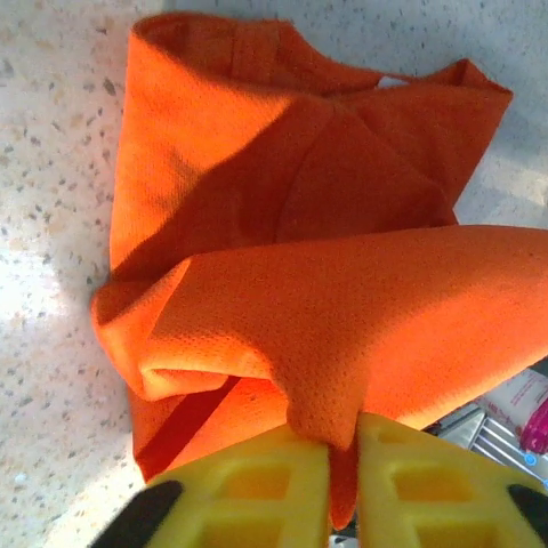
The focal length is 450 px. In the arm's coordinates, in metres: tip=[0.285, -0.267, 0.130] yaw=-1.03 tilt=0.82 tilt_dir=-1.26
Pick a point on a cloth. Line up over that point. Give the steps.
Cloth: at (315, 228)
Where the gripper would land: (117, 240)
Error right in the image: about 0.081 m
Error up in the image: about -0.026 m (measured parallel to the ground, though from here the point appears above the landing spot)
Image right, in the arm's axes = (cos(yaw), sin(yaw)) = (cos(-1.03), sin(-1.03)) = (0.515, -0.857)
Image up, in the arm's axes = (-sin(yaw), cos(yaw)) = (0.857, 0.515)
Move = error right * image right + error up * image up = 0.081 * (0.515, -0.857) + (-0.026) * (0.857, 0.515) = (0.019, -0.083) m
New position = tip + move = (0.285, -0.267) + (0.019, -0.083) = (0.304, -0.350) m
Length of the move = sqrt(0.019^2 + (-0.083)^2) = 0.085 m
Lined up before the move (within 0.02 m)? 0.085 >= 0.02, so no
